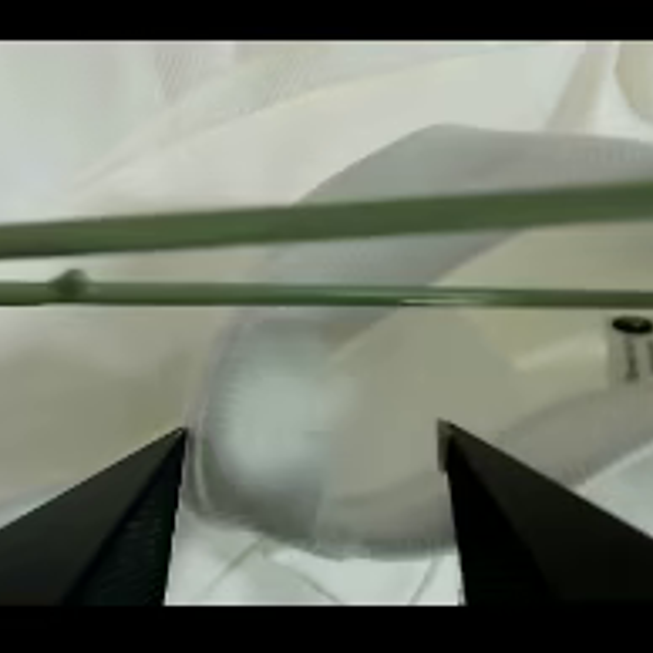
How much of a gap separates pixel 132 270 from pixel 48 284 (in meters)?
0.030

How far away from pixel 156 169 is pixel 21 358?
0.248ft

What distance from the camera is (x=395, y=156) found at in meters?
0.332

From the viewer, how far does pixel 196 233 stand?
282 mm

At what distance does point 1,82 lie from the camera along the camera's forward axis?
0.730 ft

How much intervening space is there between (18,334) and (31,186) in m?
0.048

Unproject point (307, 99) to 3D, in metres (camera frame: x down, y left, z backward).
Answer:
(-0.083, 0.007, -0.298)

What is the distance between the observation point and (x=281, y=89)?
0.288 m

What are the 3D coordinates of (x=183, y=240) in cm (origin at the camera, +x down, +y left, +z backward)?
(-3.0, 5.0, -27.9)

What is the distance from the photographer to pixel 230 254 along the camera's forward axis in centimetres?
29.2

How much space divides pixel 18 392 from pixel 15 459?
0.127 m

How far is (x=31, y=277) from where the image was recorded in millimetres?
250

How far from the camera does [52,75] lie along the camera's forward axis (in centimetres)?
23.3

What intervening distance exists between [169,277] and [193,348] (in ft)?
0.093

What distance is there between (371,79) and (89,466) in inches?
7.06

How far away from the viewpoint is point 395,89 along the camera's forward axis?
1.061 feet

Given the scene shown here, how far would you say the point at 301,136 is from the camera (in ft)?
0.988

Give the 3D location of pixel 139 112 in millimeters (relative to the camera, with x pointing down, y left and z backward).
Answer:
(-68, 59, -256)
